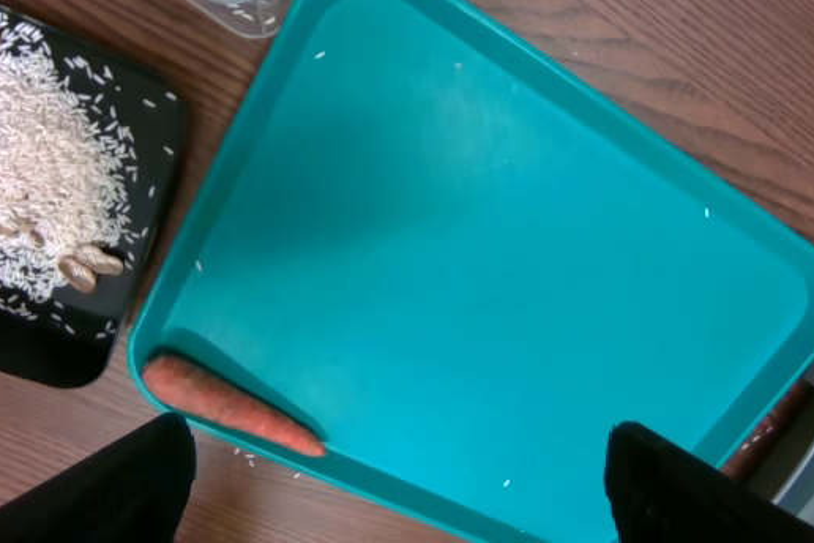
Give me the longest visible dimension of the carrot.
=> 12.8 centimetres
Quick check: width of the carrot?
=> 2.3 centimetres
